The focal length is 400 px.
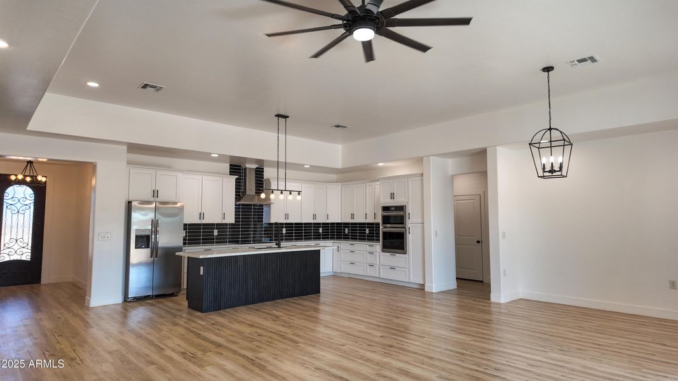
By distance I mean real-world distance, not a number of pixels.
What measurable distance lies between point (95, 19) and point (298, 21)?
1.77m

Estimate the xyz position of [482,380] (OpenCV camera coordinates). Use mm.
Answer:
(1165, 1544, 3252)

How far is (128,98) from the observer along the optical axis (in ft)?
18.9

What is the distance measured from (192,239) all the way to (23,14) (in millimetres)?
5669

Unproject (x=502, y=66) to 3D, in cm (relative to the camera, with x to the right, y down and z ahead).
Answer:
(190, -144, 465)

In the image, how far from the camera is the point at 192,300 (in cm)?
601

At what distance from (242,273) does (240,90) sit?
9.03ft

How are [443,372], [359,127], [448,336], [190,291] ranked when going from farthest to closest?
1. [359,127]
2. [190,291]
3. [448,336]
4. [443,372]

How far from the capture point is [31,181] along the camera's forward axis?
27.2ft

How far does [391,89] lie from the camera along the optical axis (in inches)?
215

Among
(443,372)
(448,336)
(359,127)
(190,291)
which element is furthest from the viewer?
(359,127)

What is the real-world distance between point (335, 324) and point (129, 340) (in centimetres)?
235

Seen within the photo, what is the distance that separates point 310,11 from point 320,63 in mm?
1836

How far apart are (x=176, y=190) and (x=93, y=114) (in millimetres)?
1994

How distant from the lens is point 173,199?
736 centimetres

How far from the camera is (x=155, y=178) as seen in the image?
7152mm

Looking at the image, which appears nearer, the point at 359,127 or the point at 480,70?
the point at 480,70

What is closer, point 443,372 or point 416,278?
point 443,372

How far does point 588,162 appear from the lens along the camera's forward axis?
614 centimetres

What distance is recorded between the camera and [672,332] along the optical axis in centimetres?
468

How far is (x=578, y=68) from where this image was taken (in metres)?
4.71

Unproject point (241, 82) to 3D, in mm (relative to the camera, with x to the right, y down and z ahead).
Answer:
(-1241, -1382, 5113)

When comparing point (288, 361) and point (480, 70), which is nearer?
point (288, 361)
